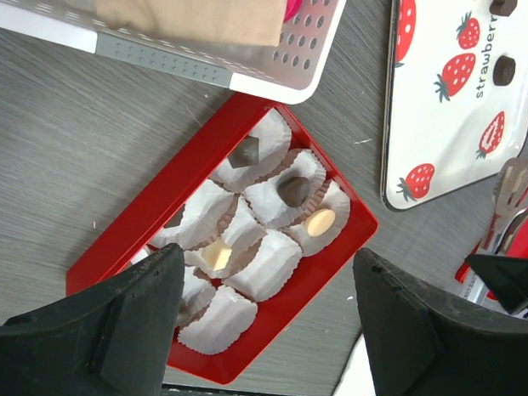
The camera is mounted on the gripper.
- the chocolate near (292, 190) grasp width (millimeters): 32
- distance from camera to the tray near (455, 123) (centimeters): 46.7
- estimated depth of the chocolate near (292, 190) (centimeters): 37.8
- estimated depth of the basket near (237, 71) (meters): 0.240
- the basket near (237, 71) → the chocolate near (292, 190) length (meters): 0.162
